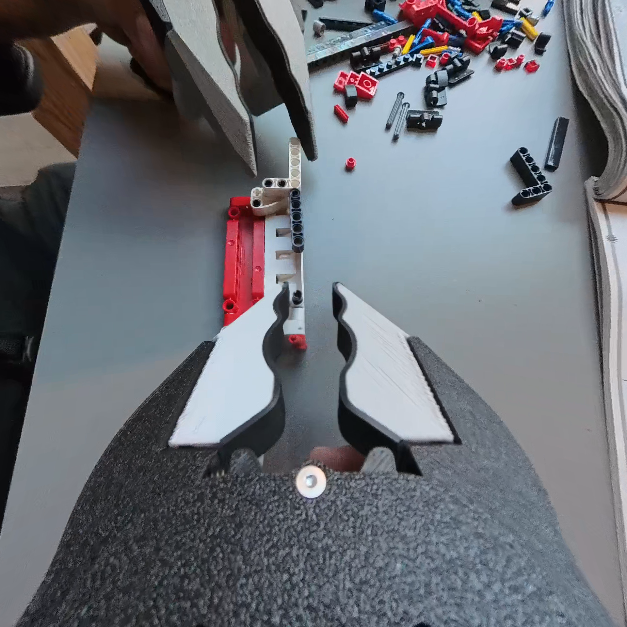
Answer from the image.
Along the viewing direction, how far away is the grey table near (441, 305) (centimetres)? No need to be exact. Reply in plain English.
That's 16 centimeters.
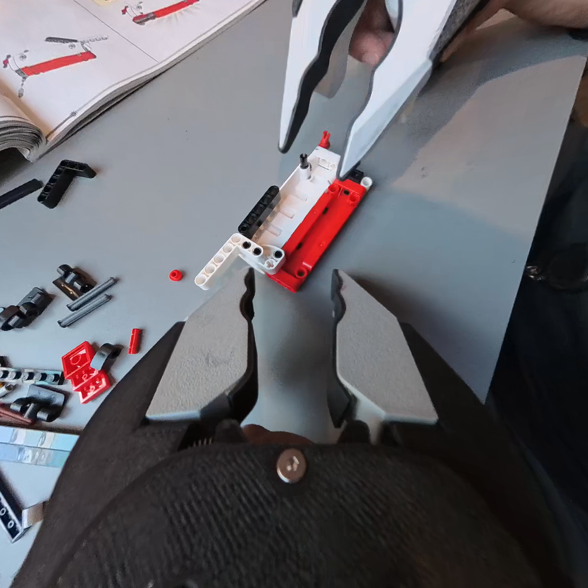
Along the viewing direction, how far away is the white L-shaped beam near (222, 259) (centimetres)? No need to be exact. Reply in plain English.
That's 15 centimeters.
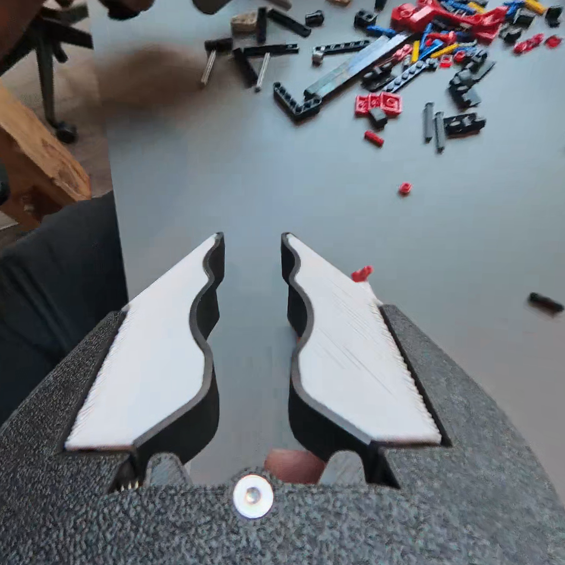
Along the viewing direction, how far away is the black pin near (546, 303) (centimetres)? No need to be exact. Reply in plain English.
That's 21 centimeters.
